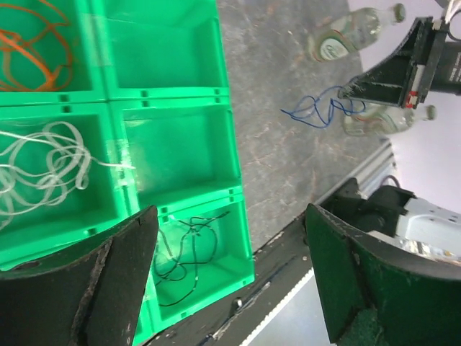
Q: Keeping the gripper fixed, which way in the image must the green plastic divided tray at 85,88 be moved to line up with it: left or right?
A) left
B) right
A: B
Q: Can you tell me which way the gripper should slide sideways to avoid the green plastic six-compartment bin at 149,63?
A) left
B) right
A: B
